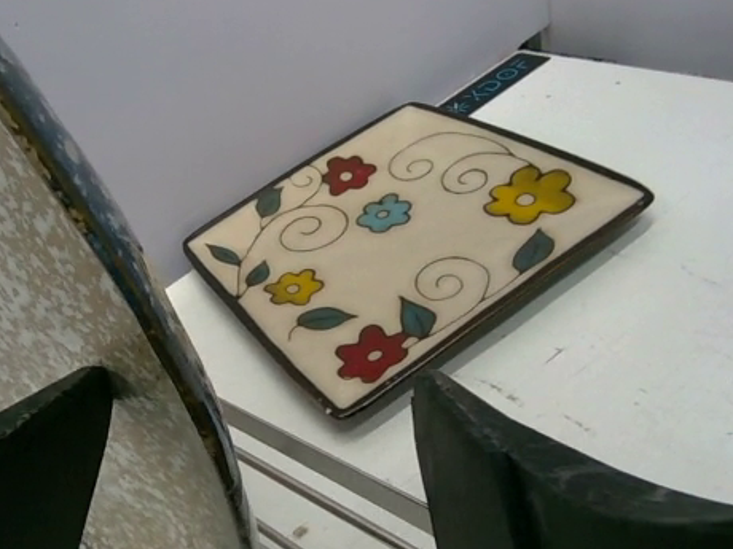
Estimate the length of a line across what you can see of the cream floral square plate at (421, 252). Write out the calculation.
Real size ~ 21.3 cm
Opposite edges: (255, 336), (545, 145)
Size in the image = sqrt((545 - 255)**2 + (336 - 145)**2) = 347 px
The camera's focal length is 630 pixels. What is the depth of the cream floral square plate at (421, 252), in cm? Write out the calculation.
Depth = focal length * real size / size in the image = 630 * 21.3 / 347 = 38.7 cm
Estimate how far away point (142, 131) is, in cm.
39.7
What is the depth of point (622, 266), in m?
0.317
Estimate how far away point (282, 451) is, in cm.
30.6
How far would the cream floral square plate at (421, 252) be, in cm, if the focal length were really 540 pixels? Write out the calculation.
Depth = focal length * real size / size in the image = 540 * 21.3 / 347 = 33.1 cm
